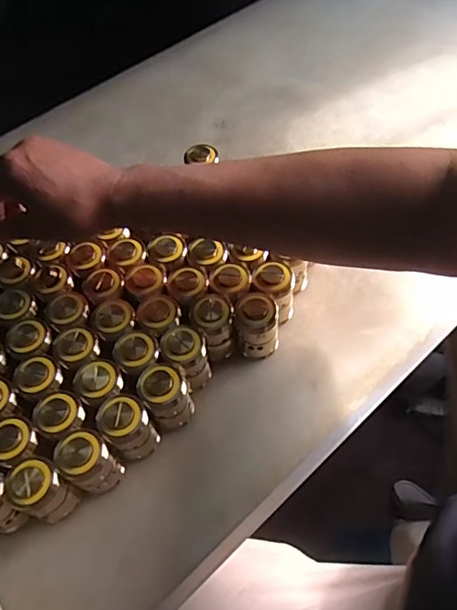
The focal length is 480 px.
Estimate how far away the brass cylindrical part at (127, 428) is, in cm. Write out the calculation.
Endpoints: (106, 400), (147, 457)
True size ≈ 5.9 cm
Apparent size = √((147 − 106)² + (457 − 400)²) = 70 px
Distance = focal length × true size ÷ apparent size = 480 × 5.9 ÷ 70 = 40.5 cm
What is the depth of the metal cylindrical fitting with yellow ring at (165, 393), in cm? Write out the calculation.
Endpoints: (149, 366), (185, 425)
True size ≈ 5.9 cm
Apparent size = √((185 − 149)² + (425 − 366)²) = 69 px
Distance = focal length × true size ÷ apparent size = 480 × 5.9 ÷ 69 = 41.0 cm
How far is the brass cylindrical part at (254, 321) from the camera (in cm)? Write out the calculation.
Endpoints: (256, 292), (255, 359)
True size ≈ 6.3 cm
Apparent size = √((256 − 255)² + (359 − 292)²) = 67 px
Distance = focal length × true size ÷ apparent size = 480 × 6.3 ÷ 67 = 45.1 cm
